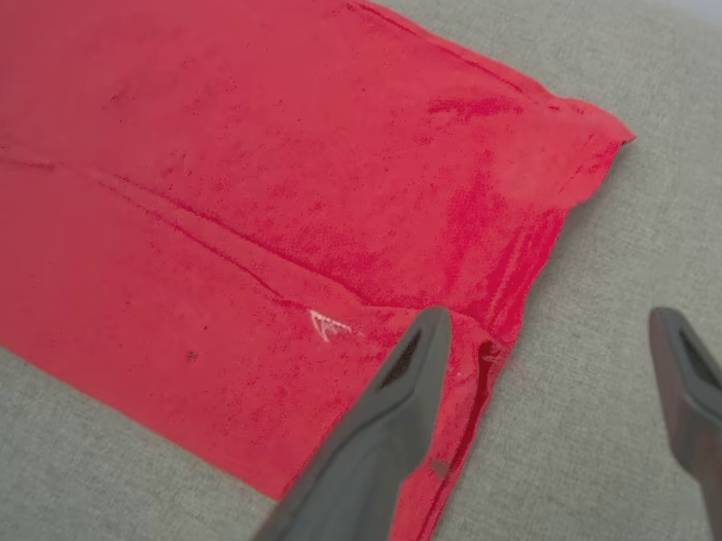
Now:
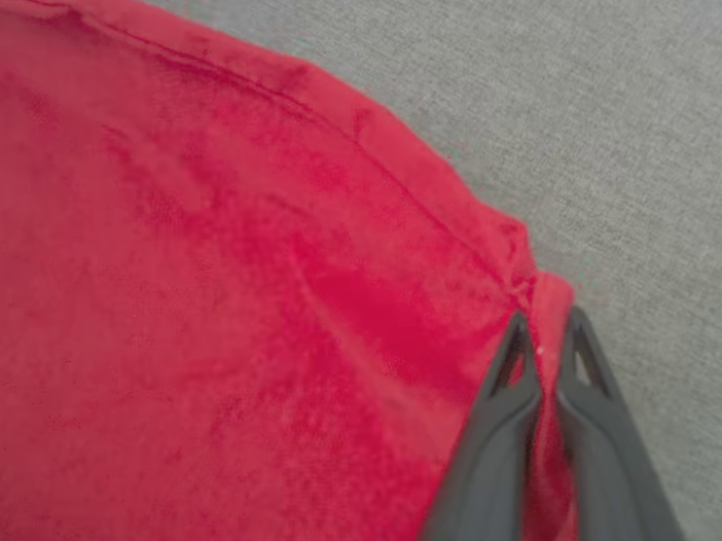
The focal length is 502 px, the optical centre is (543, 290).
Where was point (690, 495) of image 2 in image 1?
[592, 328]
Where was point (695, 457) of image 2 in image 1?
[593, 305]
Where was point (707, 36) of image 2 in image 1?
[586, 45]
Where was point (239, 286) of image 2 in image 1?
[277, 216]
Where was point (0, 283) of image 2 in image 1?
[100, 226]
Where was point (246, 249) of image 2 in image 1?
[279, 193]
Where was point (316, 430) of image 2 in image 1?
[339, 300]
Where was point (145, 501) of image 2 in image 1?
[225, 354]
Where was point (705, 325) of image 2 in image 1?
[594, 226]
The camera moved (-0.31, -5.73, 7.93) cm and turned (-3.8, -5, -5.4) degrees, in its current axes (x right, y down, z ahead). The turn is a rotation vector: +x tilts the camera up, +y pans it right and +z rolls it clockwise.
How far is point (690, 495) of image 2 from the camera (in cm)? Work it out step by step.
In image 1: (592, 328)
Lens distortion: small
Without the rotation = (592, 328) rotated by (3.8, 5, 5.4) degrees = (634, 301)
Disparity in y = 301 − 495 = -194 px
Pixels from centre = 301 − 290 = 11 px
Depth = (focal length × move down − pixels from centre × move ahead) / disparity = (502 × (-5.73) − 11 × 7.93) / (-194) = (-2876.46 − 87.23) / (-194) = -2963.69 / (-194) = 15.3 cm
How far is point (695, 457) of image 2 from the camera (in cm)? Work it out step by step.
In image 1: (593, 305)
Lens distortion: small
Without the rotation = (593, 305) rotated by (3.8, 5, 5.4) degrees = (638, 278)
Disparity in y = 278 − 457 = -179 px
Pixels from centre = 278 − 290 = -12 px
Depth = (focal length × move down − pixels from centre × move ahead) / disparity = (502 × (-5.73) − (-12) × 7.93) / (-179) = (-2876.46 − (-95.16)) / (-179) = -2781.3 / (-179) = 15.5 cm
